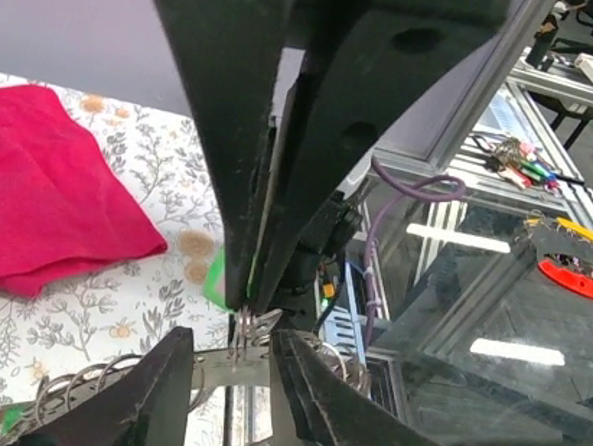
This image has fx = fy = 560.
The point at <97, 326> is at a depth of 466 millimetres.
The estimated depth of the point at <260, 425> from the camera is 451 millimetres.
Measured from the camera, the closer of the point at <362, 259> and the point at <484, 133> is the point at <362, 259>.
